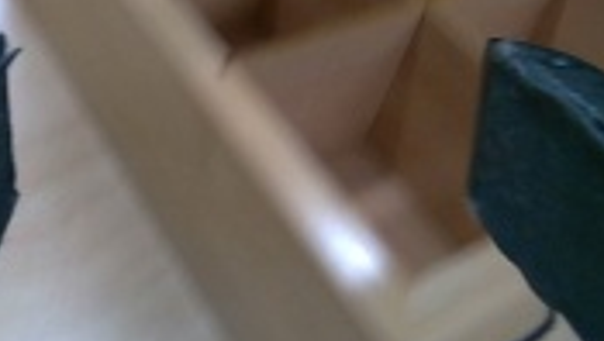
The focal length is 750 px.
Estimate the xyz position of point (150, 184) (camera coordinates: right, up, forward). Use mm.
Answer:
(-48, -4, 235)

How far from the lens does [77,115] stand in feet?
0.846

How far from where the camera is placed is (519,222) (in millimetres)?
100

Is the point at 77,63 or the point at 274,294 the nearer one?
the point at 274,294

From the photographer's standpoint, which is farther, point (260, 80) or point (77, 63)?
point (77, 63)

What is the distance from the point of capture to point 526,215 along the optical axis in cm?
9.8

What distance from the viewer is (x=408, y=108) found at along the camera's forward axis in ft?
0.811

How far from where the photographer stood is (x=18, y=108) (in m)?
0.253

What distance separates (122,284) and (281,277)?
6.4cm

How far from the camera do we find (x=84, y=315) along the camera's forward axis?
0.216 m

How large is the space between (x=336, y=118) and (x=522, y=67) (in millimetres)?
150

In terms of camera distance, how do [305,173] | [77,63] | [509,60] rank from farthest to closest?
[77,63]
[305,173]
[509,60]

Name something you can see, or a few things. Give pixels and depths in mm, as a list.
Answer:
- box wall [198,142]: 196 mm

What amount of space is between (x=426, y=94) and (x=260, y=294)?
85mm

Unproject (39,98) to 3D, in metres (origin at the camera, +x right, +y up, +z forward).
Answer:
(-0.094, 0.025, 0.258)

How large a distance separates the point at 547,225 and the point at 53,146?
0.191m

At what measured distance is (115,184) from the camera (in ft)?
0.801

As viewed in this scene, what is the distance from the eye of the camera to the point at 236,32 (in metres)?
0.289
